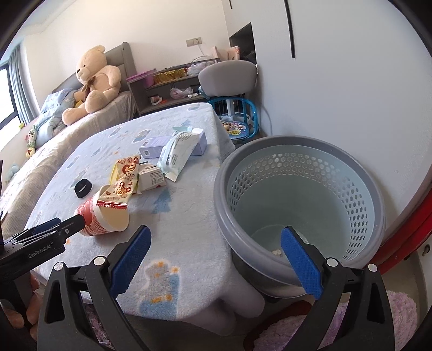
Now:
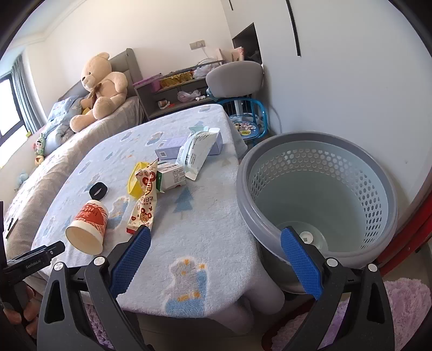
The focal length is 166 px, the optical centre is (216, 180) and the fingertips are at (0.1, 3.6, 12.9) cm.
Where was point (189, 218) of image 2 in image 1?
[166, 220]
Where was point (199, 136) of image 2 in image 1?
[181, 136]
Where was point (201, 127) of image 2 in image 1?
[185, 127]
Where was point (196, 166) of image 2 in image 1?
[177, 167]
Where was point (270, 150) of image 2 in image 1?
[254, 153]
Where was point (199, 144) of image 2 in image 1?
[182, 145]
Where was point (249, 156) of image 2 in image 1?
[230, 159]
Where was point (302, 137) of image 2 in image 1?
[288, 141]
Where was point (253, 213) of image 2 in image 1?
[227, 219]
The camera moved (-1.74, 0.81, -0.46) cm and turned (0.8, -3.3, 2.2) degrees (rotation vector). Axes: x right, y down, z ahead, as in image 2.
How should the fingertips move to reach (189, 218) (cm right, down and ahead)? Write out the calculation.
Same point in image 1: (166, 220)
Lens distortion: too large to triangulate
Depth by eye: about 23.5 cm
Right of the camera = (x - centre x) * depth / focal length = (189 - 216) * 23.5 / 166 = -3.8 cm
Down from the camera = (y - centre y) * depth / focal length = (218 - 180) * 23.5 / 166 = 5.4 cm
Offset = (right, down, depth) - fingertips = (-3.8, 5.4, 23.5) - (0.1, 3.6, 12.9) = (-3.9, 1.8, 10.6) cm
Between the fingers? no
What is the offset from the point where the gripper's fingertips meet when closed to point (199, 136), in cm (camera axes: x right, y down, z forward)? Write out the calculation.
Same point in image 1: (181, 136)
Lens distortion: small
With the camera's turn undone = (181, 136) rotated by (-0.8, 3.3, -2.2) degrees = (189, 140)
Parallax in x = 189 - 199 = -10 px
Pixels from centre = 189 - 216 = -27 px
Depth = (focal length * move right - pixels from centre * move ahead) / parallax = (166 * (-1.74) - (-27) * (-0.46)) / (-10) = (-288.84 - 12.42) / (-10) = -301.26 / (-10) = 30.1 cm
Right of the camera: about -3.2 cm
Down from the camera: about -8.3 cm
Offset = (right, down, depth) - fingertips = (-3.2, -8.3, 30.1) - (0.1, 3.6, 12.9) = (-3.3, -11.9, 17.2) cm
Between the fingers? no
